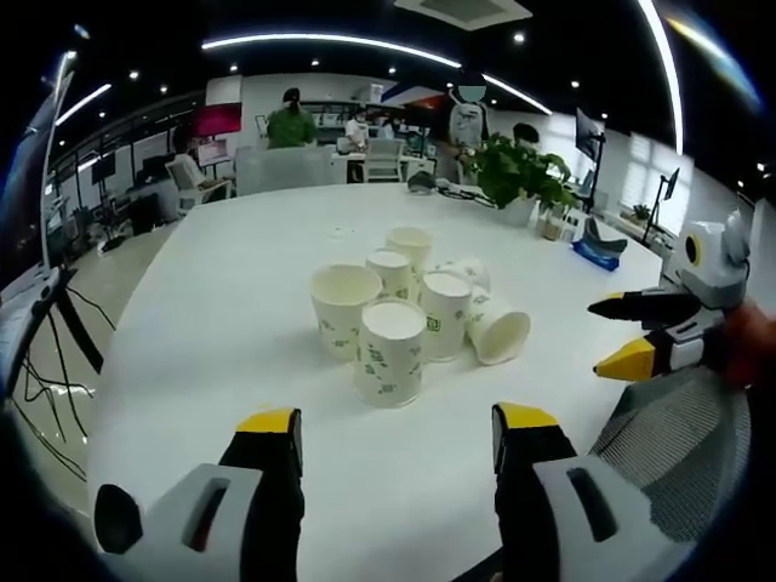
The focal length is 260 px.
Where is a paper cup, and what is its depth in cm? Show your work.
Position in the image: (341, 287)
Opposite edges: (324, 341), (354, 266)
Span in the image = sqrt((354 - 324)^2 + (341 - 266)^2) = 81 px
True span ≈ 8.7 cm
Depth = focal length * true span / span in the image = 260 * 8.7 / 81 = 27.9 cm
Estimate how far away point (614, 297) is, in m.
0.209
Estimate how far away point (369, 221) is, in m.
0.671
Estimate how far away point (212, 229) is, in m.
0.578
